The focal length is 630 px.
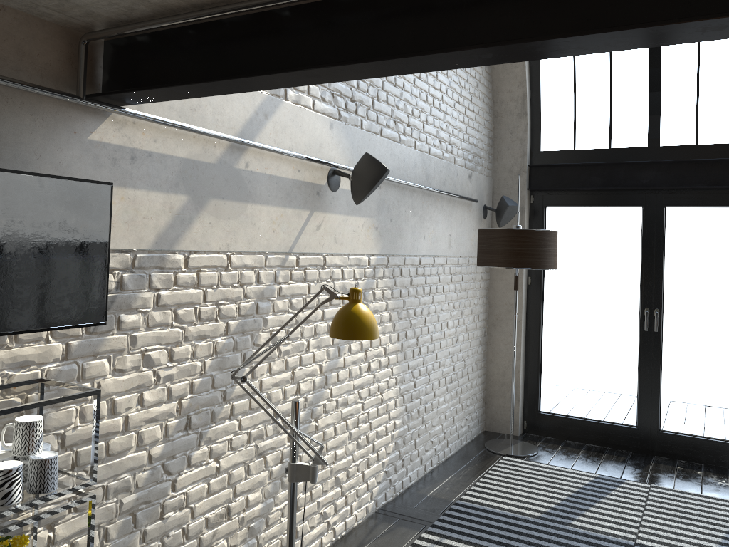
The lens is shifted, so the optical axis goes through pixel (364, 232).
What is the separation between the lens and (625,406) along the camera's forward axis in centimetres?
749

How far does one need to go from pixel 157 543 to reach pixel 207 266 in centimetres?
114

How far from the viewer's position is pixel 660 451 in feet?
18.4

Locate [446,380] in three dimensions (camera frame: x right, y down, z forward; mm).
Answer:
(686, 1247, 5304)

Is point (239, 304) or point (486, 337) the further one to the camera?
point (486, 337)

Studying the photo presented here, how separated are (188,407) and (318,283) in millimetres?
1099

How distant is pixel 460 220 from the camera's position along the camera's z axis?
18.1 ft

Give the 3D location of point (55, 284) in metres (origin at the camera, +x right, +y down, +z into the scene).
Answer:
(-0.84, 0.14, 1.70)

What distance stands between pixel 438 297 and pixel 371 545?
78.2 inches

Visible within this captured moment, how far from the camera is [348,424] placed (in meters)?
3.87

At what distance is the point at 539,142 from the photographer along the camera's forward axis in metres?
6.22

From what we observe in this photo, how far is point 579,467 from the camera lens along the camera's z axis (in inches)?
207

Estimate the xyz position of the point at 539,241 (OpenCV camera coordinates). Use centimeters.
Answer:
(117, 6, 423)

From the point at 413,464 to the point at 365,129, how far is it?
8.35 feet

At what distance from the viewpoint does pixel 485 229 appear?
14.3ft

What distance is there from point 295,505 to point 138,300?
102 cm

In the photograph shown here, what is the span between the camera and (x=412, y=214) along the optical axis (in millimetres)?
4641

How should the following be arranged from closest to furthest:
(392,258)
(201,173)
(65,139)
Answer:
1. (65,139)
2. (201,173)
3. (392,258)

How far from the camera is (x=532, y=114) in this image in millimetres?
6227

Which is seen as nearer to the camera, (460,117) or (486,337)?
(460,117)

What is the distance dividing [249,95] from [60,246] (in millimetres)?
1477

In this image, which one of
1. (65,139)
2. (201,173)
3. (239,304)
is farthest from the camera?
(239,304)

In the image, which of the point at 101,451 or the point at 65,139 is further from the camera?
the point at 101,451
